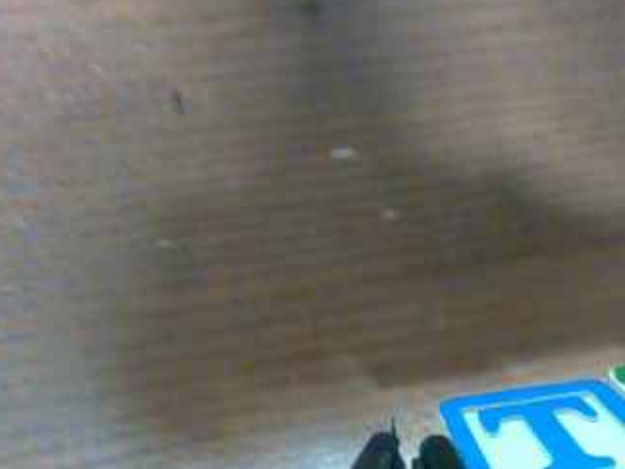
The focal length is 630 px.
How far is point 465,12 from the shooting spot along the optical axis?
151mm

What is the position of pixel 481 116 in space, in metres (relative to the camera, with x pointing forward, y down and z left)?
(0.148, -0.029, -0.041)

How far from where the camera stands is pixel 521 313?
14.4cm

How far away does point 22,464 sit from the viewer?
13.8 centimetres

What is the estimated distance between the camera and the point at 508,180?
5.79 inches

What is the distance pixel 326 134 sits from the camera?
0.481ft

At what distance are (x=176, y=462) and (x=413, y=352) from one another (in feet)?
0.184

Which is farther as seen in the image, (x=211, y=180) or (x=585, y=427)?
(x=211, y=180)

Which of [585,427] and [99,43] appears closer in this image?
[585,427]

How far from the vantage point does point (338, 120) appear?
0.483 feet

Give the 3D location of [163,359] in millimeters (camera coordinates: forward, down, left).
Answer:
(140, 27, 31)

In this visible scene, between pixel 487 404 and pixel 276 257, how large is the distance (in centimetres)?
6.3

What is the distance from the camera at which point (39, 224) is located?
0.468ft

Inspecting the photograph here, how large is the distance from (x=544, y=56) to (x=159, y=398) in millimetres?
121

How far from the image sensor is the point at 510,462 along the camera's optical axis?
81 mm

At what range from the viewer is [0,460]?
5.41 inches

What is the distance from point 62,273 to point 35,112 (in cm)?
3.5

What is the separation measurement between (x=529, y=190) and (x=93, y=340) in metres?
0.104

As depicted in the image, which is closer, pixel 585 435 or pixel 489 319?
pixel 585 435

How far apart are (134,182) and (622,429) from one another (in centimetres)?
10.9

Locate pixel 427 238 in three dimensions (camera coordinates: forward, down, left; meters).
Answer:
(0.145, 0.001, -0.027)
